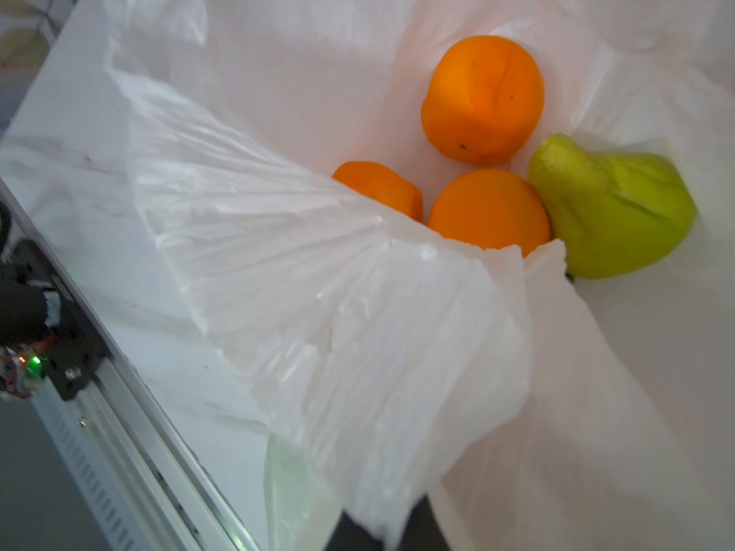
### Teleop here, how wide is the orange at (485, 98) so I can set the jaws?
6.7 cm

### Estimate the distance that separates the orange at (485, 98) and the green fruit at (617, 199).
8.4 cm

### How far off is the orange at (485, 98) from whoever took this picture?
17.3 cm

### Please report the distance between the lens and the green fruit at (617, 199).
15.2 cm

